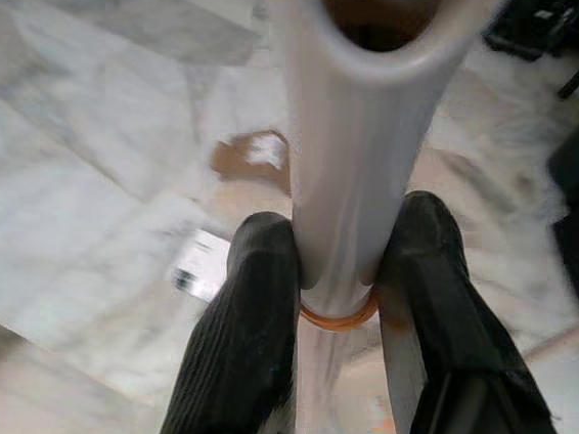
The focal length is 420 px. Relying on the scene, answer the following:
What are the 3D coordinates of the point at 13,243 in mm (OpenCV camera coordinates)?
(-546, 52, 843)

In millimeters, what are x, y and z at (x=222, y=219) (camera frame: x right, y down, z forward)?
(-151, 6, 952)

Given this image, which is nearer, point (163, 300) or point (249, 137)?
point (163, 300)

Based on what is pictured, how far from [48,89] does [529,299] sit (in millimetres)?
1300

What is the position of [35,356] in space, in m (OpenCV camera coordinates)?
(-0.439, 0.242, 0.736)

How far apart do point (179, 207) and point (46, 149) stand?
1.064 feet

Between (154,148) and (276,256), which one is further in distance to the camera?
(154,148)

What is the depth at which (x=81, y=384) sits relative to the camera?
2.370 feet

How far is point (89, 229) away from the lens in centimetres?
87.8

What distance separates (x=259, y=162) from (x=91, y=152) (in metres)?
0.385

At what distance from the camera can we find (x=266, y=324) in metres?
0.062

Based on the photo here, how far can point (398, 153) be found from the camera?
6.1 centimetres

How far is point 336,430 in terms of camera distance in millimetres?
757

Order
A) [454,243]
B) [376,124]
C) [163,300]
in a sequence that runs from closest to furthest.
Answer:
[376,124] < [454,243] < [163,300]

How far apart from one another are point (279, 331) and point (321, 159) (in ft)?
0.088

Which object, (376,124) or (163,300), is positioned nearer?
(376,124)

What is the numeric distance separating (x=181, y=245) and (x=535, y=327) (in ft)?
2.768

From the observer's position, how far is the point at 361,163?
61mm

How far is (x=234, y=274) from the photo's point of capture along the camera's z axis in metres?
0.075

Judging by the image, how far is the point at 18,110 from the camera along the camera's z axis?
989mm

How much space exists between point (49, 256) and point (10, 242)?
8.2 cm

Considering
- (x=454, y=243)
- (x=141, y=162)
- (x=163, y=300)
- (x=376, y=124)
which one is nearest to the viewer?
(x=376, y=124)

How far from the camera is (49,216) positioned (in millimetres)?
879
